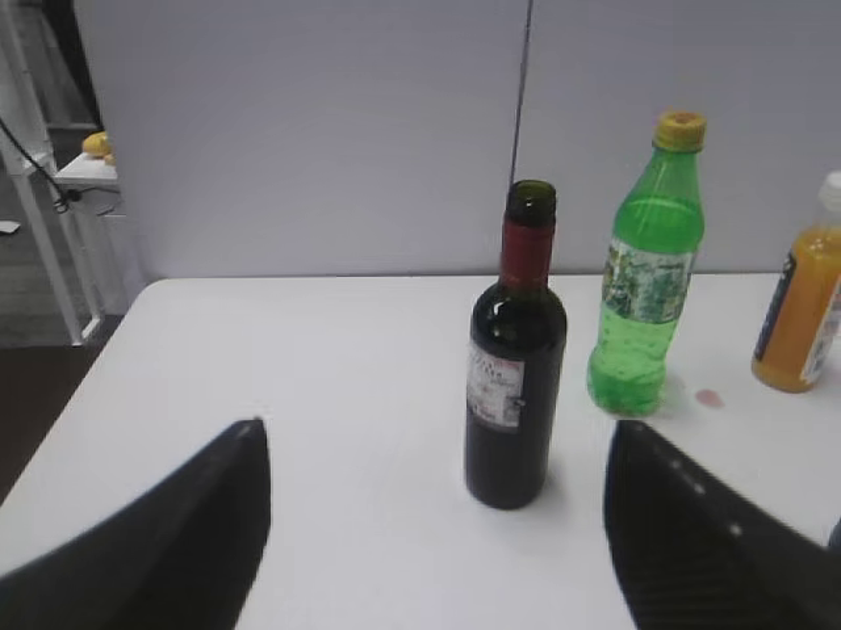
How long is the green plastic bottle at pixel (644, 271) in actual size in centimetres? approx. 24.0 cm
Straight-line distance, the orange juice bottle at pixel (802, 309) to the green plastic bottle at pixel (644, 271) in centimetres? approx. 17.0 cm
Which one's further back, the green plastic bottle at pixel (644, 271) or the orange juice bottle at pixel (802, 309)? the orange juice bottle
